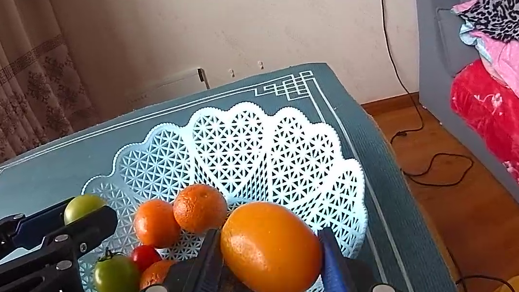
Query: If I put my fingers on the right side of the orange fruit at pixel column 271, row 250, from the camera's view, are they between the orange fruit at pixel column 271, row 250 and the green tomato at pixel column 80, row 206?
A. yes B. no
Result: B
Query: Measuring each object's horizontal distance from the right edge of the image, which is closer, the small red tomato at pixel column 145, row 256 or the orange fruit at pixel column 271, row 250?
A. the orange fruit B. the small red tomato
Result: A
Query: Because of the small red tomato at pixel column 145, row 256, which side of the frame is the risky lane, right or left?
A. right B. left
Result: B
